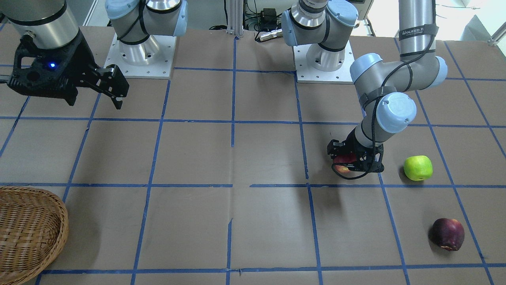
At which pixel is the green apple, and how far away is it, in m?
(416, 168), 0.841 m
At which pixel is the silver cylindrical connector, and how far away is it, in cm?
(276, 34), 117.3 cm
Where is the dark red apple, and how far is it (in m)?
(448, 234), 0.747 m
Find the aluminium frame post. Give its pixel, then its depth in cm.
(235, 7), 108.7 cm
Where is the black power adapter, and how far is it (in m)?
(269, 16), 2.229 m
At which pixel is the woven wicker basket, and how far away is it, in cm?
(34, 223), 75.3 cm
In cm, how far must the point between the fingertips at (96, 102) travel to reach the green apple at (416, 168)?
87.6
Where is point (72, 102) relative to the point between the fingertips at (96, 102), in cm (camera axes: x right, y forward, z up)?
-4.4, -0.9, -0.1
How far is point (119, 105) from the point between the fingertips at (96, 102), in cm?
5.1
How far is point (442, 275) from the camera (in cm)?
74.9
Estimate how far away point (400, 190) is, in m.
0.869
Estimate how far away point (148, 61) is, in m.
1.065
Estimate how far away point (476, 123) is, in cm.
102.1
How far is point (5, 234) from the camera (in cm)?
73.3
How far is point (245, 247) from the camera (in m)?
0.764
